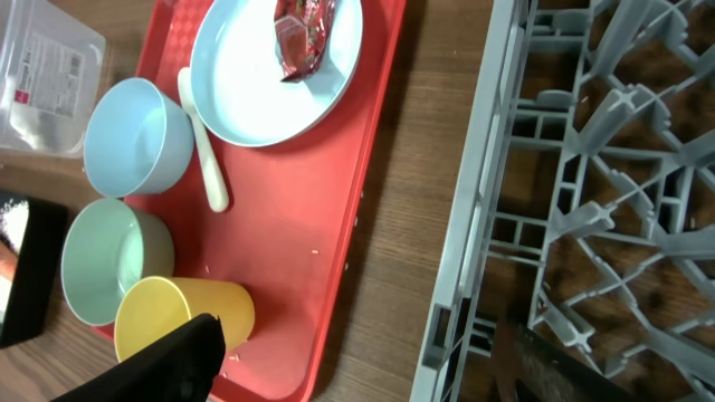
**depth check: the spot at pixel [89, 374] vs the spot at pixel [665, 74], which is farther**
The spot at pixel [89, 374].

**In this photo, does the spot at pixel [466, 72] lie less than 10 centimeters from the point the shot was taken from?**
No.

**Could you estimate how far the spot at pixel [129, 145] is from the camera in cm?**
About 39.8 centimeters.

**At what distance from the camera does the spot at pixel [591, 93] appear in cm?**
About 24.0 centimeters.

**How far off is the spot at pixel [51, 251] from whoever took this picture in cm?**
About 43.2 centimeters.

**Depth estimate for the spot at pixel [21, 248], please. (Unit: cm)**
About 40.4 centimeters.

**Can you estimate how far the spot at pixel [591, 93] is from the spot at pixel [51, 251] in cm?**
About 57.2 centimeters.

